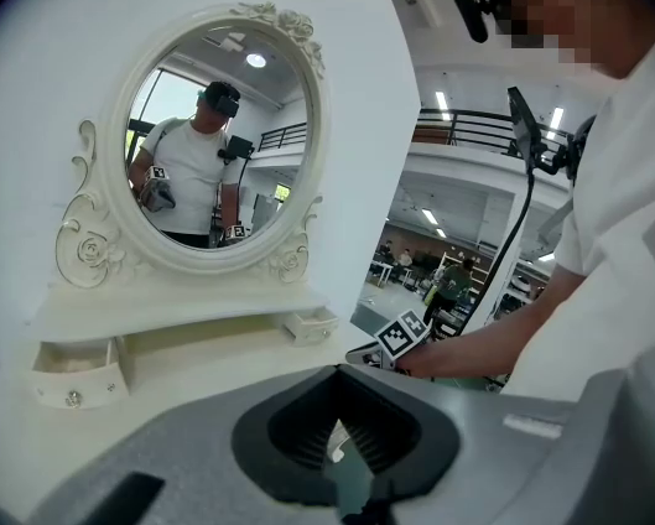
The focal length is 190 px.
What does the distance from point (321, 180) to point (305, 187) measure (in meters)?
0.07

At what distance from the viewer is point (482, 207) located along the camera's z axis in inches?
124.69

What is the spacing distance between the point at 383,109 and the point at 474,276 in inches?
213.88

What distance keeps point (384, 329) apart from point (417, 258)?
17.437 feet

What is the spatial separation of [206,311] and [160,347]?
0.13m

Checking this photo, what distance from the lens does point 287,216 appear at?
541 mm

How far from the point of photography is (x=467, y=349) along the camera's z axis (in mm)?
254

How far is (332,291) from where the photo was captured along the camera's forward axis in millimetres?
899

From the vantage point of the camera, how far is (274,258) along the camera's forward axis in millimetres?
558

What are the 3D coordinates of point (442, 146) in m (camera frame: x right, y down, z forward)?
(1.790, -1.854, 2.440)

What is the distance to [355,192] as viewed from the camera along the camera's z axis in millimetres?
765

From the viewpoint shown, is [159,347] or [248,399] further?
[159,347]

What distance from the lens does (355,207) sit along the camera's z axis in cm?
80.6

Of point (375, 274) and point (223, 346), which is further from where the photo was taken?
point (375, 274)

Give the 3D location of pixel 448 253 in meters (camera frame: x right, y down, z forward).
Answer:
(3.451, -0.311, 4.789)

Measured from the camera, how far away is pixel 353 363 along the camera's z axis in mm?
397

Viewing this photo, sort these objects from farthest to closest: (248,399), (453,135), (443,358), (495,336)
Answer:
(453,135)
(443,358)
(495,336)
(248,399)

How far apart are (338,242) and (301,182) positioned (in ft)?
1.04

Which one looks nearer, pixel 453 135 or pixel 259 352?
pixel 259 352

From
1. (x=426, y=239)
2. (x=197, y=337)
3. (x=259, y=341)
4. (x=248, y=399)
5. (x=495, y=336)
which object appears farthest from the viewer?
(x=426, y=239)

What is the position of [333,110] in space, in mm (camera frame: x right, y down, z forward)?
(19, -487, 514)

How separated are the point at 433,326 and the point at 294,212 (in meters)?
3.33

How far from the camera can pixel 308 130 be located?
0.51 meters
